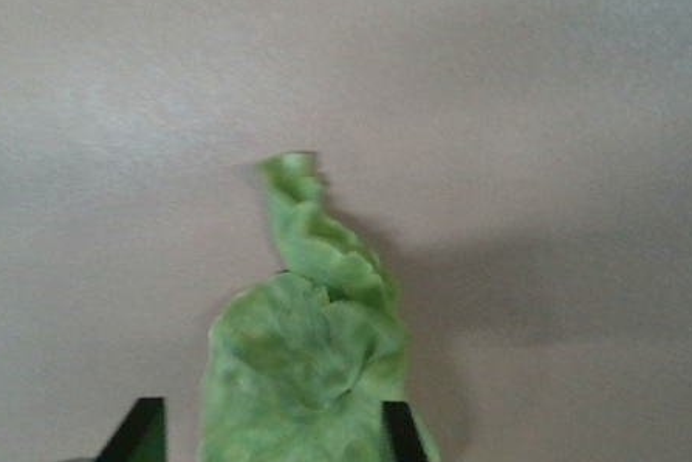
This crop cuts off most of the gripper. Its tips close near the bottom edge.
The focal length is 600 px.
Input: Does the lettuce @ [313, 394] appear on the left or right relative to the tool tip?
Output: right
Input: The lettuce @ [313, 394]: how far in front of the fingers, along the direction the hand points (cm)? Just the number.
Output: 6.5
